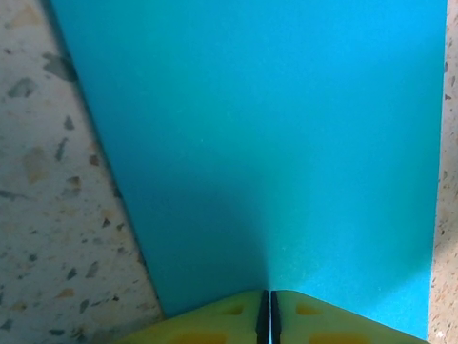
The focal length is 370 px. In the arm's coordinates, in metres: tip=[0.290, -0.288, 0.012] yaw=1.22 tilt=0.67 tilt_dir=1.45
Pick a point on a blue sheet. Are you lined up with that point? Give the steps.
Blue sheet: at (260, 79)
Going straight down, the gripper lands at: (265, 305)
Error right in the picture ~ -0.001 m
Error up in the picture ~ 0.056 m
Picture right, in the arm's axes = (cos(yaw), sin(yaw)) = (cos(1.22), sin(1.22)) = (0.344, 0.939)
Picture up, in the arm's axes = (-sin(yaw), cos(yaw)) = (-0.939, 0.344)
Move = error right * picture right + error up * picture up = -0.001 * (0.344, 0.939) + 0.056 * (-0.939, 0.344) = (-0.053, 0.018) m
Goal = tip + move = (0.290, -0.288) + (-0.053, 0.018) = (0.237, -0.270) m
Length of the move = sqrt((-0.053)**2 + 0.018**2) = 0.056 m
Lined up (within 0.02 m)? 0.056 >= 0.02, so no
